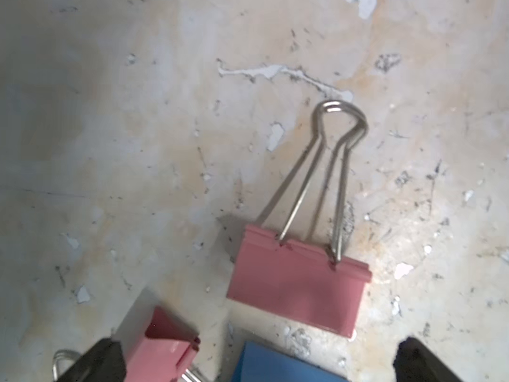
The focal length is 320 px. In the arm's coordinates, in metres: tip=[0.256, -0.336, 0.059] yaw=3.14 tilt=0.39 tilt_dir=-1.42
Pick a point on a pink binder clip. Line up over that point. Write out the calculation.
Pink binder clip: at (296, 281)
Going straight down, the gripper lands at: (269, 305)
Gap right in the image ~ 0.010 m
Gap up in the image ~ 0.009 m
Image right, in the arm's axes = (cos(yaw), sin(yaw)) = (cos(3.14), sin(3.14)) = (-1.000, 0.002)
Image up, in the arm's axes = (-sin(yaw), cos(yaw)) = (-0.002, -1.000)
Move = gap right * image right + gap up * image up = 0.010 * (-1.000, 0.002) + 0.009 * (-0.002, -1.000) = (-0.010, -0.009) m
Goal = tip + move = (0.256, -0.336) + (-0.010, -0.009) = (0.246, -0.345) m
Length of the move = sqrt((-0.010)**2 + (-0.009)**2) = 0.013 m
Lined up before moving (within 0.02 m)? 0.013 < 0.02, so yes
